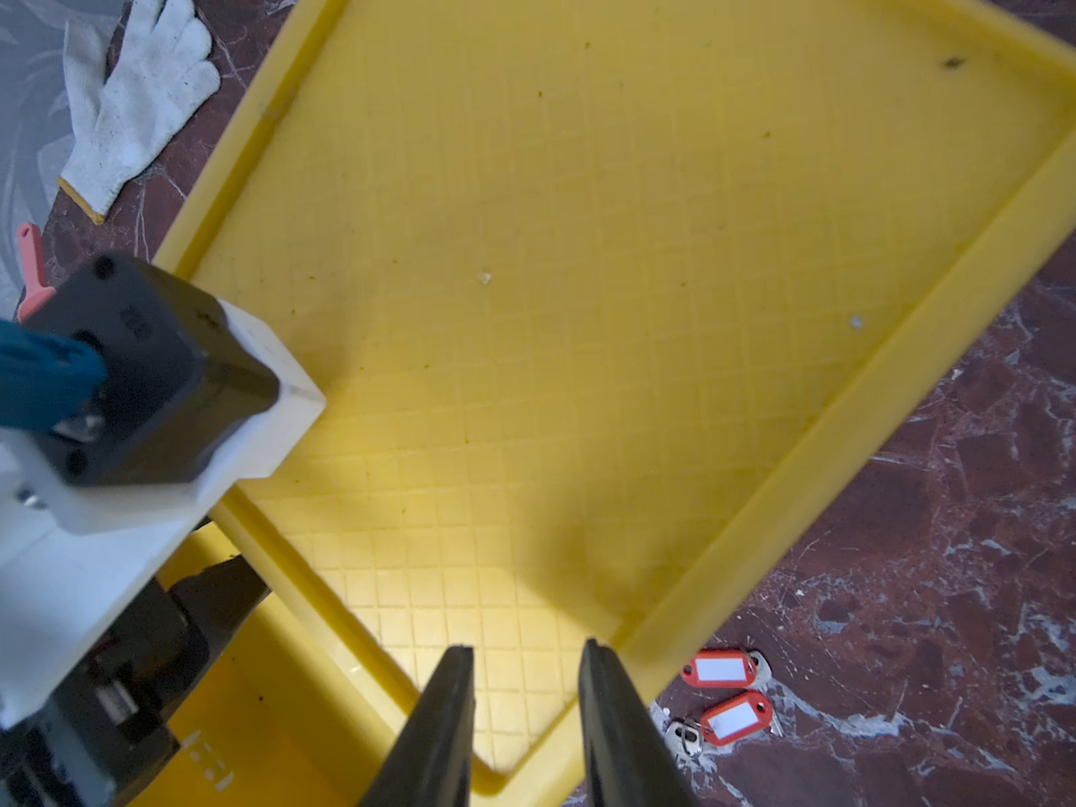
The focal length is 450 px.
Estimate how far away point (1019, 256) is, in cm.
8.7
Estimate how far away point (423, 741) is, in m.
0.068
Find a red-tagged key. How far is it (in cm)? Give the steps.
Pixel: (744, 715)
Edges: (703, 732), (771, 704)
Size in pixels = √((771 - 703)² + (732 - 704)²) = 74 px
True size ≈ 4.8 cm
Depth = focal length · true size / size in pixels = 450 · 4.8 / 74 = 29.2 cm
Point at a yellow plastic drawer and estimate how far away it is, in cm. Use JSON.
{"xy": [623, 247], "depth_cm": 10.9}
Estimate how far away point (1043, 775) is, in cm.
26.7
